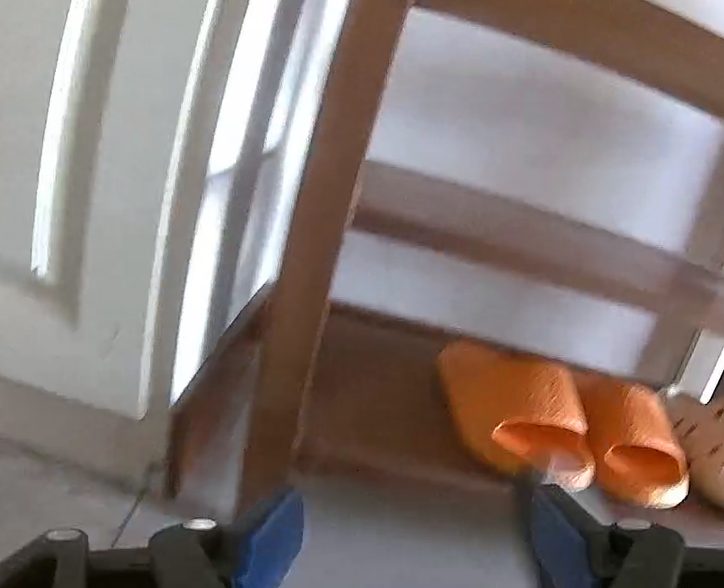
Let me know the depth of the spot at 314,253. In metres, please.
It's roughly 0.379 metres from the lens.
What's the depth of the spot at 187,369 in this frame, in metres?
Estimated at 0.485 metres.
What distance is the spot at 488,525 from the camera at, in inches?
Somewhere near 21.6 inches.
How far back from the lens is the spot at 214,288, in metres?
It's about 0.516 metres away.
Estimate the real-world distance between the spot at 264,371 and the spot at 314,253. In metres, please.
Around 0.087 metres, point to point.
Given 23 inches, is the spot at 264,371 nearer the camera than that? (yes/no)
Yes.
